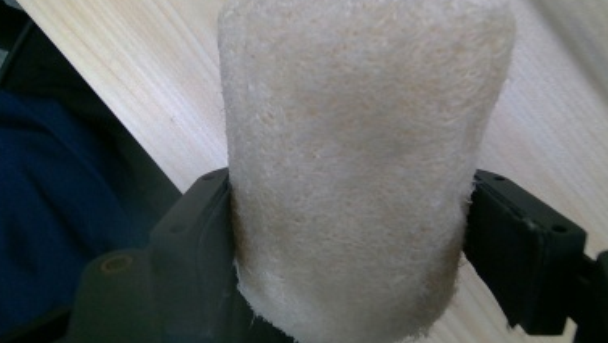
Can you tell how far the point at (465, 145) is from the camera (centimeters)? 6.6
Is the sponge at (355, 161) at a shallower depth than the point at (592, 8)? Yep.
Say the depth of the point at (57, 301). Report lengths in centimeters. 23.8
Compare the point at (183, 306) with the point at (65, 285): which one is closer to the camera? point at (183, 306)
How far does the camera sit from the point at (394, 179) (centimeters)? 6.6
depth of the point at (318, 129)
Report lengths in centimeters. 6.4
Find the real distance, not the image one, between the sponge at (355, 161) and the point at (65, 285). Report lengths in centimeters. 25.3
what's the real distance the point at (318, 129) to the point at (465, 145)
Report lengths in centimeters. 2.9
